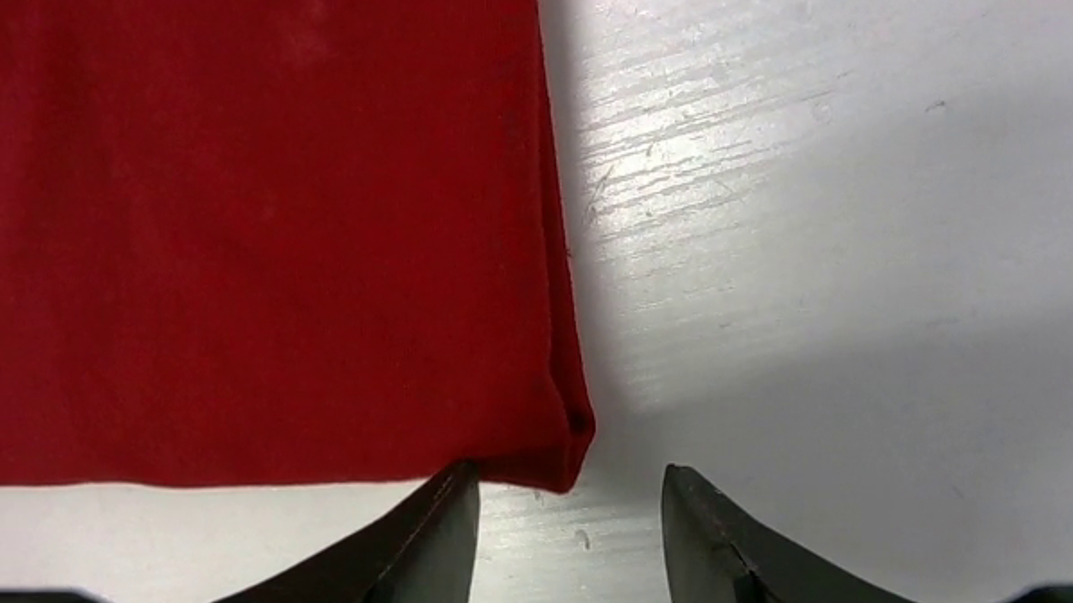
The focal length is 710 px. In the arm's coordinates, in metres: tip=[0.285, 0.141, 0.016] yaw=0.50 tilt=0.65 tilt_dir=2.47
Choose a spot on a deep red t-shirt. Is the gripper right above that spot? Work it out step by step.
Deep red t-shirt: pixel (271, 203)
Where the gripper would land: (574, 471)
Gap right in the image ≈ -0.070 m
Gap up in the image ≈ 0.057 m
Image right, in the arm's axes = (cos(yaw), sin(yaw)) = (cos(0.50), sin(0.50)) = (0.878, 0.479)
Image up, in the arm's axes = (-sin(yaw), cos(yaw)) = (-0.479, 0.878)
Move = gap right · image right + gap up · image up = -0.070 · (0.878, 0.479) + 0.057 · (-0.479, 0.878) = (-0.089, 0.017) m
Goal = tip + move = (0.285, 0.141) + (-0.089, 0.017) = (0.196, 0.158) m
Distance to move = √((-0.089)² + 0.017²) = 0.091 m
Lined up (within 0.02 m)? 0.091 ≥ 0.02, so no
